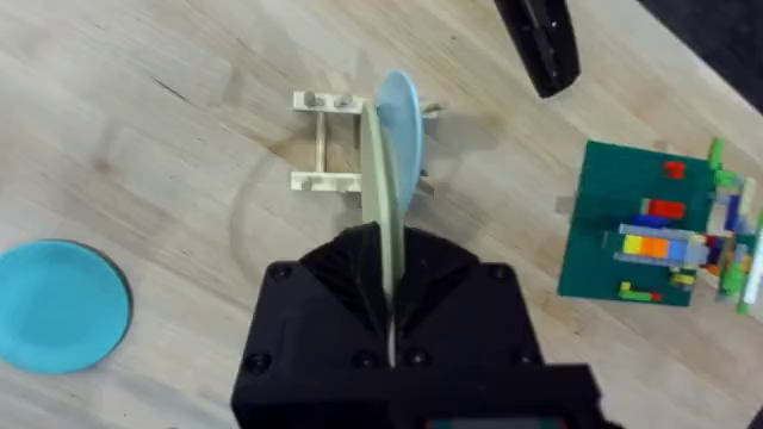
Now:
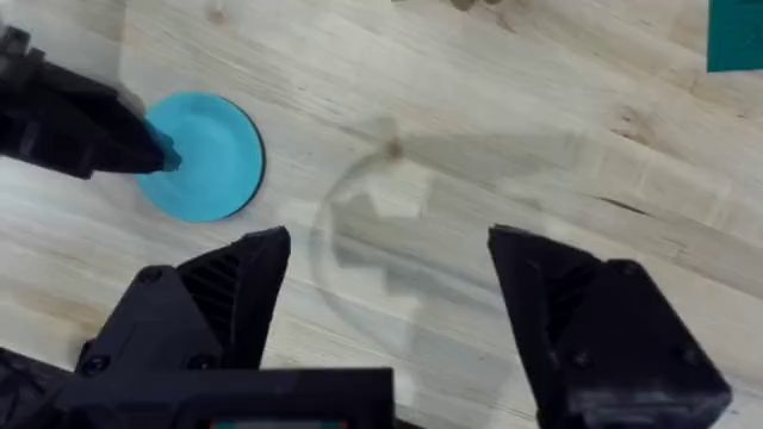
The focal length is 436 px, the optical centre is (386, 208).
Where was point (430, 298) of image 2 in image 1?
out of view
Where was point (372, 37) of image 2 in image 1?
[267, 216]
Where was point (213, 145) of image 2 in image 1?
[75, 296]
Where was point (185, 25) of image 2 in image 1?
[65, 169]
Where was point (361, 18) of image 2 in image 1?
[260, 197]
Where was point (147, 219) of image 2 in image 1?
out of view
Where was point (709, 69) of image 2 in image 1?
[559, 292]
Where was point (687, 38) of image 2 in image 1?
[546, 264]
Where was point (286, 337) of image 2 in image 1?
out of view
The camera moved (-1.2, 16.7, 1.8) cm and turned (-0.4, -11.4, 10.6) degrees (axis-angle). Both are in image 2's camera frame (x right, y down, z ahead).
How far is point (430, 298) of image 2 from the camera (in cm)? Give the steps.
In image 1: out of view, so can't triangulate
Estimated depth ≈ 41.8 cm
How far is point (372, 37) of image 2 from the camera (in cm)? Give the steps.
In image 1: (267, 216)
Lens distortion: small
With the camera's turn undone = (267, 216) rotated by (0.4, 11.4, -10.6) degrees = (359, 226)
Parallax in y = 226 − 37 = 189 px
Pixels from centre = 226 − 208 = 18 px
Depth = (focal length × move down − pixels from centre × move ahead) / parallax = (436 × 16.7 − 18 × 1.8) / 189 = (7281.2 − 32.4) / 189 = 7248.8 / 189 = 38.4 cm
